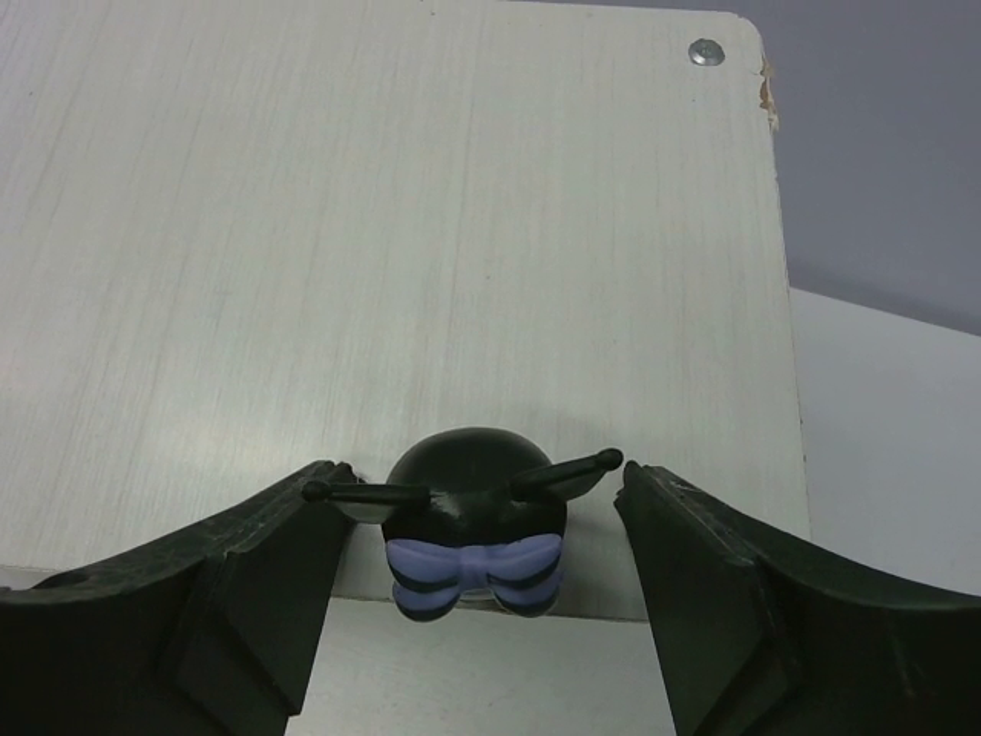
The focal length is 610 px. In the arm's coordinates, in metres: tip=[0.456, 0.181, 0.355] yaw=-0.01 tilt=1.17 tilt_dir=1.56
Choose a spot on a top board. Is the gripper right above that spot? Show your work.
Top board: at (383, 230)
Going straight down, the gripper lands at: (475, 442)
Gap right in the picture ≈ -0.028 m
Gap up in the picture ≈ 0.063 m
Picture right, in the arm's axes = (cos(yaw), sin(yaw)) = (cos(-0.01), sin(-0.01)) = (1.000, -0.010)
Picture up, in the arm's axes = (-sin(yaw), cos(yaw)) = (0.010, 1.000)
Move = gap right · picture right + gap up · picture up = -0.028 · (1.000, -0.010) + 0.063 · (0.010, 1.000) = (-0.027, 0.063) m
New position = tip + move = (0.456, 0.181) + (-0.027, 0.063) = (0.429, 0.244) m
Distance to move = √((-0.027)² + 0.063²) = 0.069 m
Lined up (within 0.02 m)? 0.069 ≥ 0.02, so no
